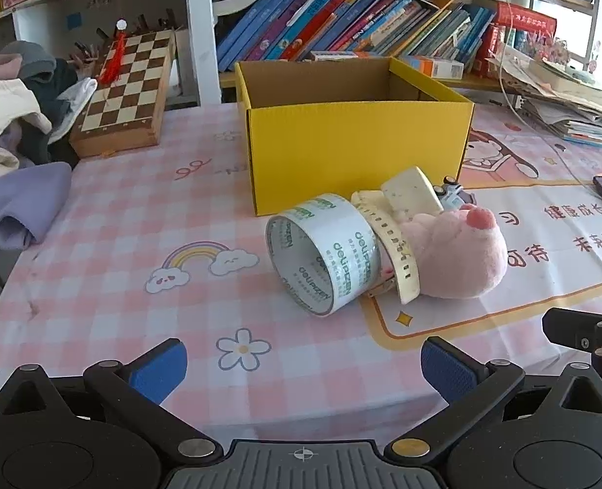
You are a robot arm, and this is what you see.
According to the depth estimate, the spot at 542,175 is 47.0 cm from the camera.
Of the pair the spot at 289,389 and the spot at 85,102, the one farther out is the spot at 85,102.
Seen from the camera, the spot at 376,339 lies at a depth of 26.6 cm.
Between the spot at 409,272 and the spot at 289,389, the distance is 11.8 cm.
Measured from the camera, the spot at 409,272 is 25.4 cm away.
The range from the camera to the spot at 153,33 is 58.9 cm.
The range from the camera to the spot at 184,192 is 42.0 cm.
